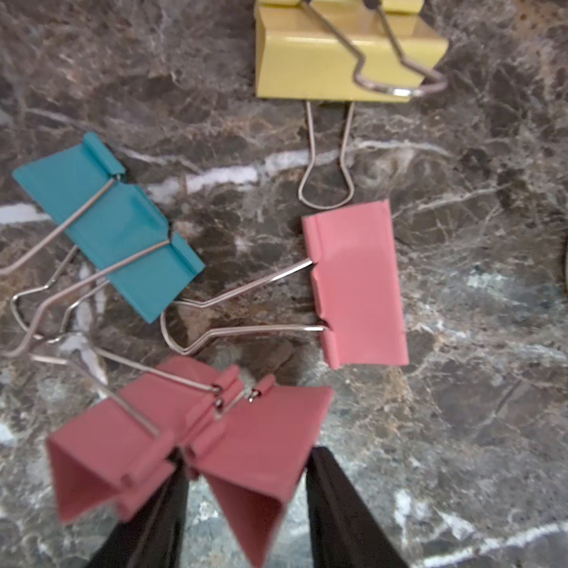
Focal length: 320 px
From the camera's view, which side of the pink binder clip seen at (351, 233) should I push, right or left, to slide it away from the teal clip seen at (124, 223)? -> Left.
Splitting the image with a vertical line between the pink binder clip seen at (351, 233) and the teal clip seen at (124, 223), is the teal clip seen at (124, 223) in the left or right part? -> Left.
